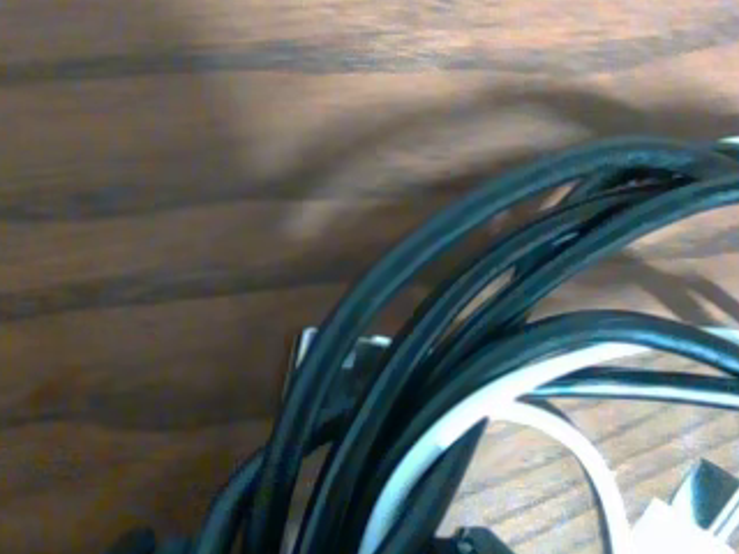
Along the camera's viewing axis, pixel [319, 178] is 10.6 centimeters out.
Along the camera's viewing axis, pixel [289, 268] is 10.4 centimeters out.
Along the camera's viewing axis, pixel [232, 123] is 10.0 centimeters out.
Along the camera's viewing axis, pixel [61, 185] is 9.0 centimeters out.
